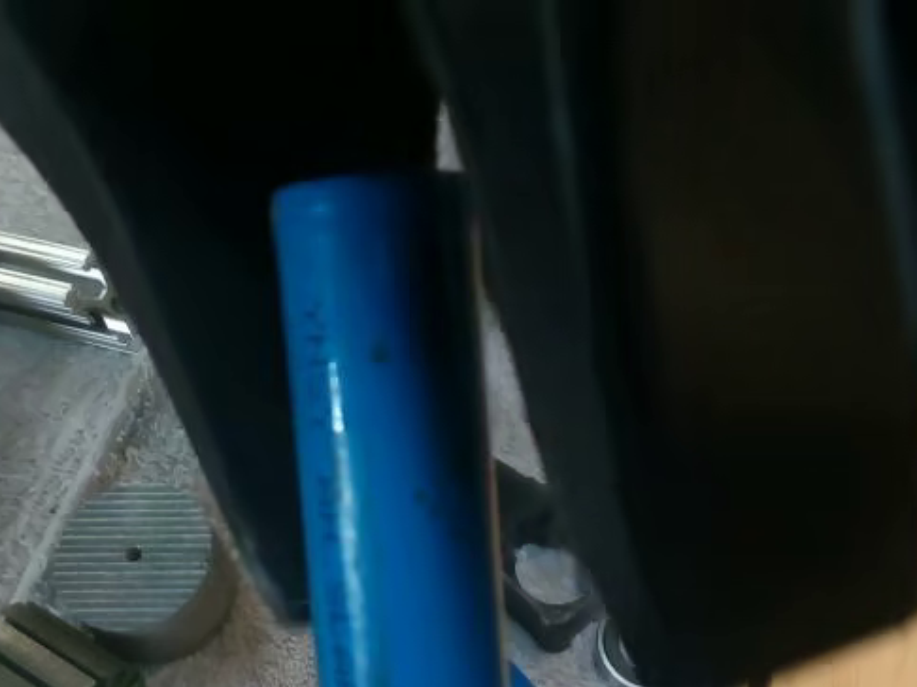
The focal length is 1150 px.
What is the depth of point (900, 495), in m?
0.07
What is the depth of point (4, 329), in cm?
41.4
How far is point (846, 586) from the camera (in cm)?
7.2
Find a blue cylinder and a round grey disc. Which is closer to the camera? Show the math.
Blue cylinder: pixel (397, 548), depth ≈ 7.7 cm
Round grey disc: pixel (133, 569), depth ≈ 33.2 cm
Comparison: 7.7 < 33.2
Answer: blue cylinder
